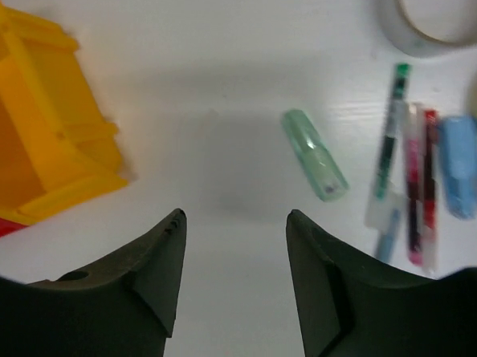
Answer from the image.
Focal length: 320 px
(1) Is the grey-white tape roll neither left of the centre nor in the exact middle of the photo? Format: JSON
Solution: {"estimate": "yes"}
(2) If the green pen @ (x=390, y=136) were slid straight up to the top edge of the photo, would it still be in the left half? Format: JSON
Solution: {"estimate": "no"}
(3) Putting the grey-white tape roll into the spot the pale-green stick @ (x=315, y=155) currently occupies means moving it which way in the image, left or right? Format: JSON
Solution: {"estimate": "left"}
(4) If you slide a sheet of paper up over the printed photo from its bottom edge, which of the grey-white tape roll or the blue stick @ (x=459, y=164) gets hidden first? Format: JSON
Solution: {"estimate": "the blue stick"}
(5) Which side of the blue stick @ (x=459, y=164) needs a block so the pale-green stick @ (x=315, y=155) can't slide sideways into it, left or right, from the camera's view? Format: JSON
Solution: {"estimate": "left"}
